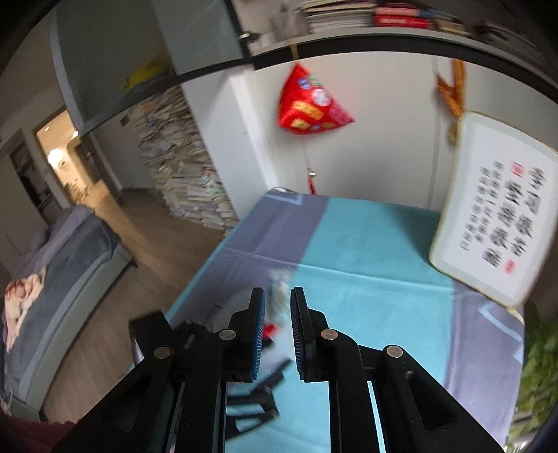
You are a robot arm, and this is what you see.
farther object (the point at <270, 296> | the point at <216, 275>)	the point at <216, 275>
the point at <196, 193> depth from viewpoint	1200 millimeters
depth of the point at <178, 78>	345 millimeters
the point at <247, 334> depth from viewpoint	81 millimeters
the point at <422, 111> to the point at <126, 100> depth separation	81 millimeters
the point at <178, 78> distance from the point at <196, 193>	899 millimeters
